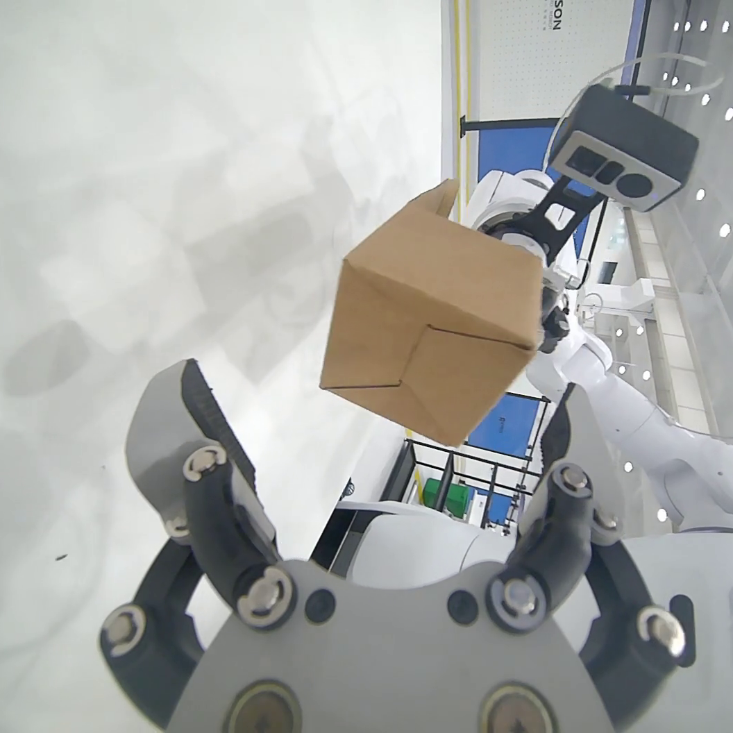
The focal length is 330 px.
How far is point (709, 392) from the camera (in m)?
4.084
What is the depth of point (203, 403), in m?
0.096
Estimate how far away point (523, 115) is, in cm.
242.2
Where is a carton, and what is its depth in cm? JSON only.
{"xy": [429, 327], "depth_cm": 13.6}
